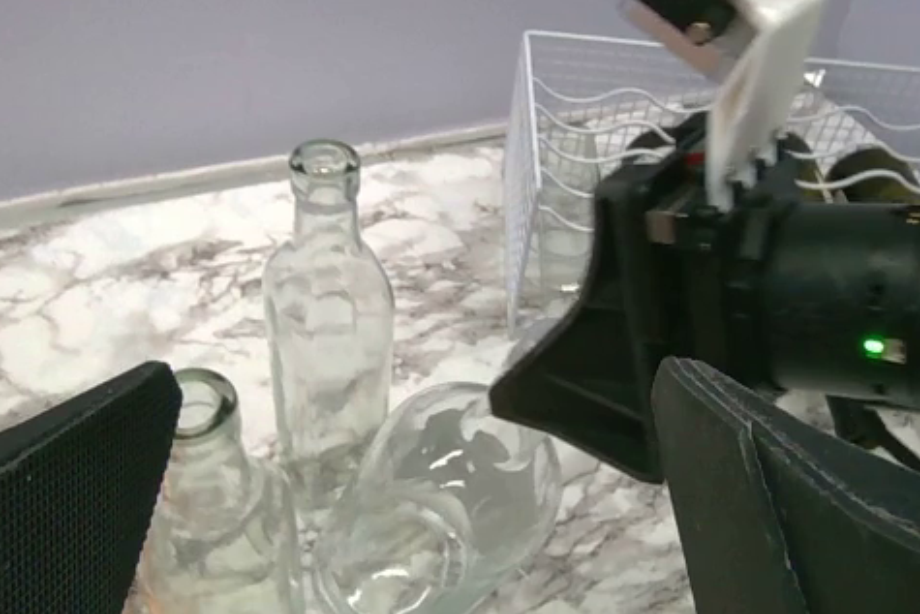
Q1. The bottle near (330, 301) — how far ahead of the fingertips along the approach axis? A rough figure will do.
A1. 15 cm

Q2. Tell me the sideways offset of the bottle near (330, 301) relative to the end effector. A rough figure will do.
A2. 5 cm to the left

